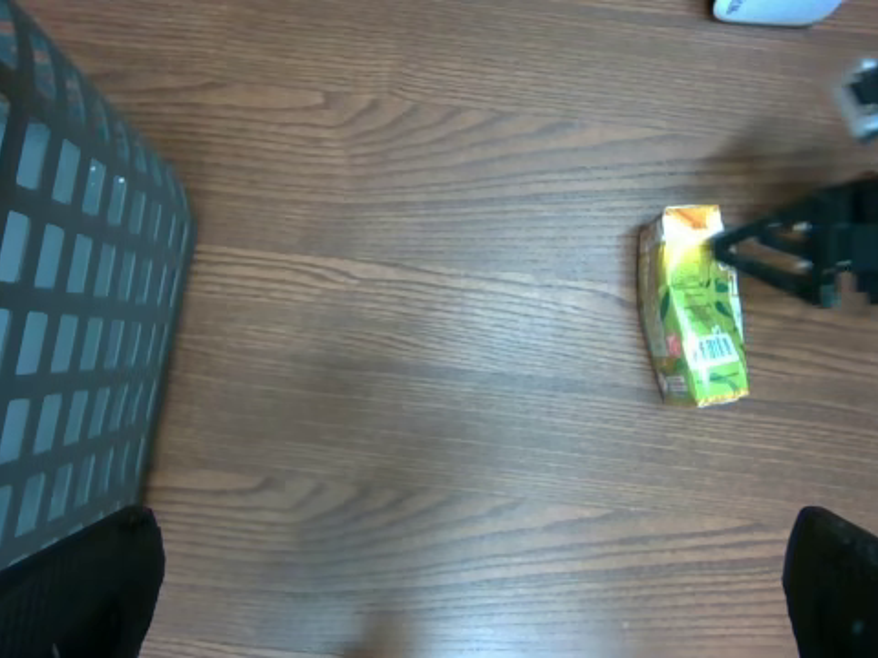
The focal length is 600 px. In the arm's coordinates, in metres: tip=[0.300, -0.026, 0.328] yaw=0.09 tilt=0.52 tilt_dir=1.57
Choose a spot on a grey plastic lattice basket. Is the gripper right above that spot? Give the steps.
Grey plastic lattice basket: at (35, 229)
Going straight down, the gripper lands at: (436, 406)
Offset right in the image ≈ -0.159 m
Offset up in the image ≈ 0.080 m
Image right, in the arm's axes = (cos(yaw), sin(yaw)) = (cos(0.09), sin(0.09)) = (0.996, 0.090)
Image up, in the arm's axes = (-sin(yaw), cos(yaw)) = (-0.090, 0.996)
Move = offset right × image right + offset up × image up = -0.159 × (0.996, 0.090) + 0.080 × (-0.090, 0.996) = (-0.166, 0.065) m
Goal = tip + move = (0.300, -0.026) + (-0.166, 0.065) = (0.134, 0.039) m
Length of the move = √((-0.166)² + 0.065²) = 0.178 m
Lined up (within 0.02 m)? 0.178 ≥ 0.02, so no
